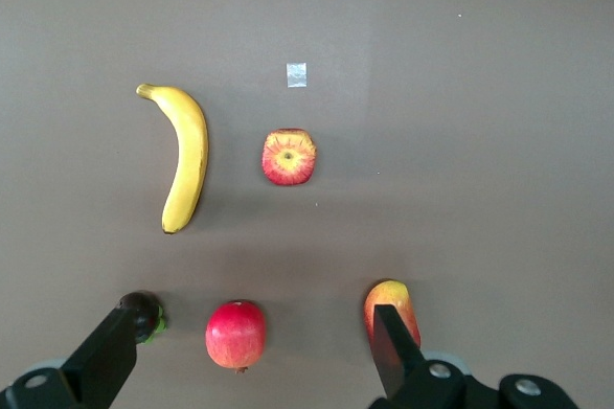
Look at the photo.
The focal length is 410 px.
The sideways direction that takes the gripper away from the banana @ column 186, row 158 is right.
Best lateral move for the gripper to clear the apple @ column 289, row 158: left.
